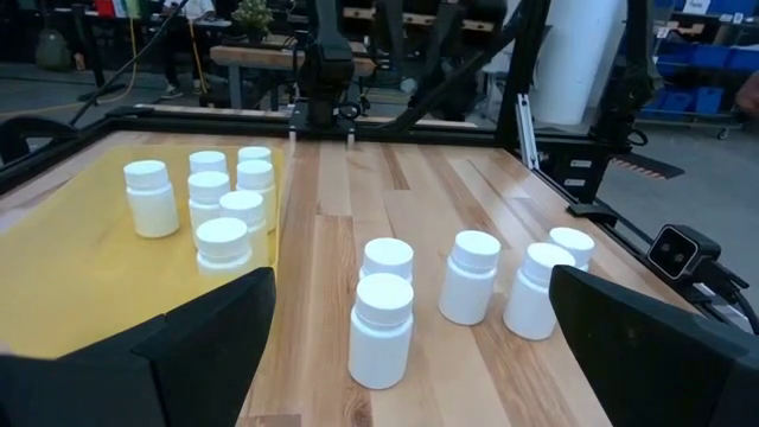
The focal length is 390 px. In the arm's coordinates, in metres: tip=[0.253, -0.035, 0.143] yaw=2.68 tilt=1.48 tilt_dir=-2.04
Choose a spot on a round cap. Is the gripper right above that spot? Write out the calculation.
Round cap: pixel (383, 291)
Where the gripper would land: below the picture
Offset right in the picture ≈ -0.003 m
Offset up in the picture ≈ 0.103 m
Picture right, in the arm's axes = (cos(yaw), sin(yaw)) = (cos(2.68), sin(2.68)) = (-0.895, 0.445)
Picture up, in the arm's axes = (-sin(yaw), cos(yaw)) = (-0.445, -0.895)
Move = offset right * picture right + offset up * picture up = -0.003 * (-0.895, 0.445) + 0.103 * (-0.445, -0.895) = (-0.043, -0.094) m
Goal = tip + move = (0.253, -0.035) + (-0.043, -0.094) = (0.210, -0.129) m
Distance to move = sqrt((-0.043)^2 + (-0.094)^2) = 0.103 m
Lined up (within 0.02 m)? 0.103 >= 0.02, so no
